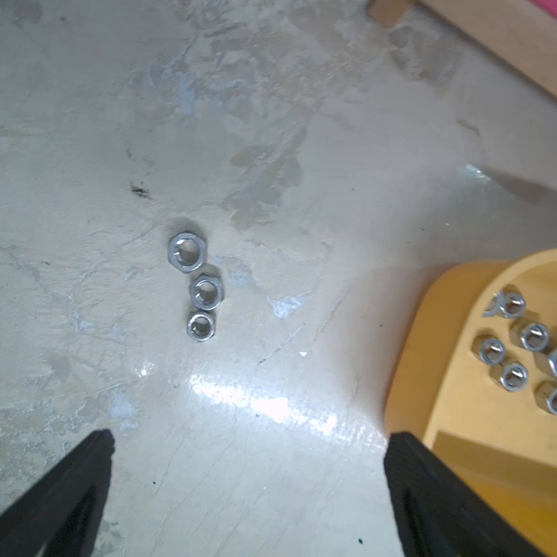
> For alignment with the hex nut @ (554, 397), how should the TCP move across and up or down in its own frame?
right by 8.3 inches; down by 3.4 inches
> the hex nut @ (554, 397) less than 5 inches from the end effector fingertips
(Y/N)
N
